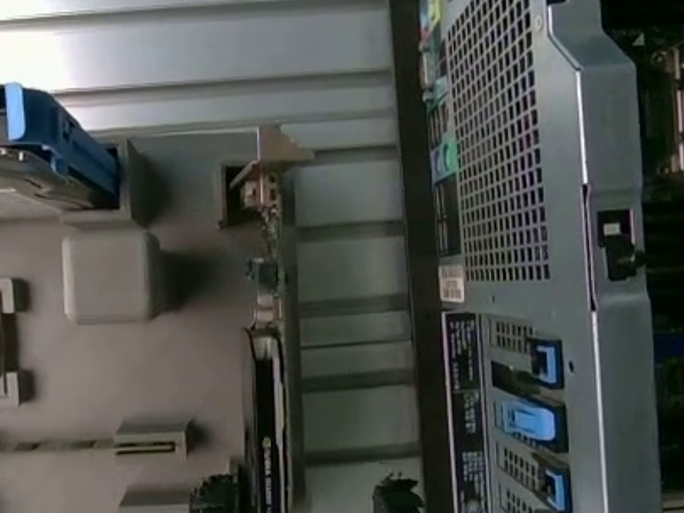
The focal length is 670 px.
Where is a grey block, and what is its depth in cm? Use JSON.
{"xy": [110, 261], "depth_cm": 20.6}
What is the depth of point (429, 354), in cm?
33.9
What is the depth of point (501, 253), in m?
0.252
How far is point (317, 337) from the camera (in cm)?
35.4
